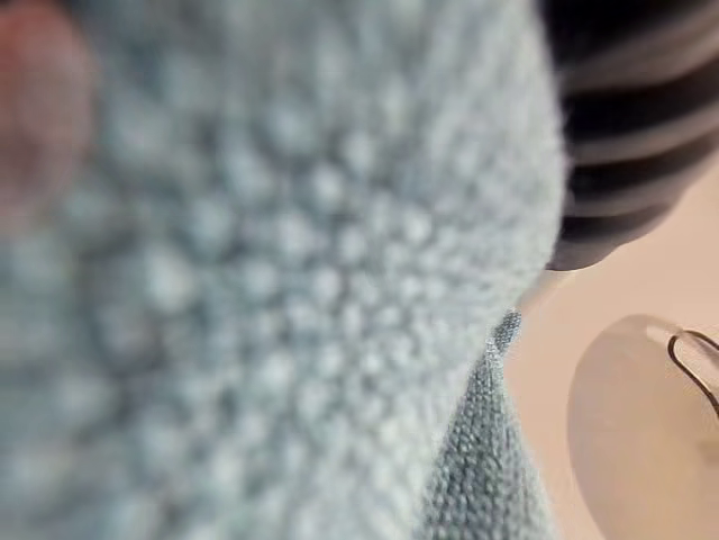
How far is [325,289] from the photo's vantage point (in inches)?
1.66

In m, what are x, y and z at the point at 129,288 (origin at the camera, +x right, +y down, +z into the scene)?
(-0.025, 0.001, 0.036)

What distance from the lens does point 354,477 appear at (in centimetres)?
4.2

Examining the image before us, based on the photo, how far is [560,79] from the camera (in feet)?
0.188

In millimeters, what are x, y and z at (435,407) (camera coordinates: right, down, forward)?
(11, 20, 53)

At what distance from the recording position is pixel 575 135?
6.4cm

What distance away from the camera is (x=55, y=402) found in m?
0.034

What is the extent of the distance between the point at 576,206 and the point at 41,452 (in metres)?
0.099

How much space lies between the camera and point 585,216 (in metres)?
0.082

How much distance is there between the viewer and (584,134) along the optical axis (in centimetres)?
6.3

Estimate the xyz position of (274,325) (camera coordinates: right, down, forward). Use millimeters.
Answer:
(-11, 5, 40)

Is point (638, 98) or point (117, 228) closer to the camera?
point (117, 228)

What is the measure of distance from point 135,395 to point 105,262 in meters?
0.014

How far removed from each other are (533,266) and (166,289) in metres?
0.061

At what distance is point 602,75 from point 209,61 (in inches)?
2.33

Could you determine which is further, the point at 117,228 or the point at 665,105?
the point at 665,105

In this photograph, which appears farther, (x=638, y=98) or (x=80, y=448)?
(x=638, y=98)

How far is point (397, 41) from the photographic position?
0.039 metres

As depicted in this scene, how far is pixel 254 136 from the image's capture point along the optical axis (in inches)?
1.51

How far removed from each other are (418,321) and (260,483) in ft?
0.092

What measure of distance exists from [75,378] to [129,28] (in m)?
0.035
